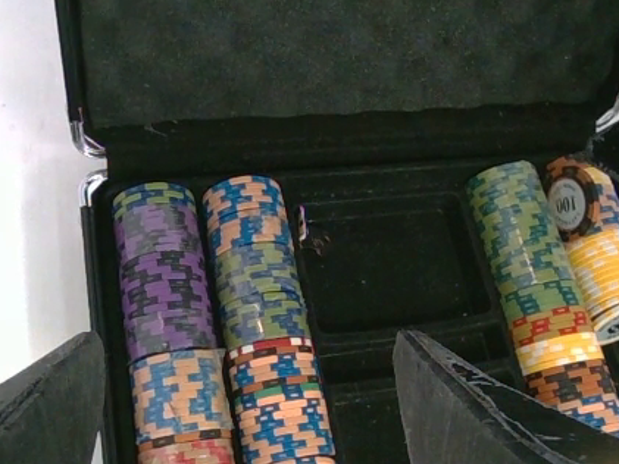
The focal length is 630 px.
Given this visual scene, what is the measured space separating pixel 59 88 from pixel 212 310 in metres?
0.163

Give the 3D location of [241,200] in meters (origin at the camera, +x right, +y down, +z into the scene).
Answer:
(-0.032, -0.014, 0.295)

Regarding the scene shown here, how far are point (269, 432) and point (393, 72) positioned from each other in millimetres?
189

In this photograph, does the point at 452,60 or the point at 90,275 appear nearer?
the point at 90,275

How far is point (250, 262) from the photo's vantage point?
0.283 metres

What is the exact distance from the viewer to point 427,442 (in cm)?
12.3

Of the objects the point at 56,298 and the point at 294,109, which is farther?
the point at 294,109

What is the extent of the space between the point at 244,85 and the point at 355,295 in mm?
120

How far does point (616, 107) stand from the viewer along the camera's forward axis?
1.233 ft

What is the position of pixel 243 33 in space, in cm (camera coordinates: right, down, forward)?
(-3.1, -9.1, 29.4)

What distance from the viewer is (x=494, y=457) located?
0.089 meters

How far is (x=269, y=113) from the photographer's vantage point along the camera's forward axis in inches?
12.72

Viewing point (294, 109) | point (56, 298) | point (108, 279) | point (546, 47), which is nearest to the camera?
point (108, 279)

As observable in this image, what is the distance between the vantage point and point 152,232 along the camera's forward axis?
27.7 cm

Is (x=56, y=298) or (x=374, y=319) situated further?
(x=374, y=319)

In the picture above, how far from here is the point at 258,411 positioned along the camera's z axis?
0.260 metres

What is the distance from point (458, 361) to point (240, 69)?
8.51 inches

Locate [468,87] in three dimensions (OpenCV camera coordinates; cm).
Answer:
(8.4, -7.7, 35.2)

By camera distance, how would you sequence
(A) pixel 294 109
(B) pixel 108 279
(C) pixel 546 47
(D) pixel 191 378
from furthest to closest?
(C) pixel 546 47
(A) pixel 294 109
(B) pixel 108 279
(D) pixel 191 378

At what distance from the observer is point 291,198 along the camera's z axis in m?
0.324

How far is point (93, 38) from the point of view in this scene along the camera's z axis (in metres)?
0.274

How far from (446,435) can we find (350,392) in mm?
189
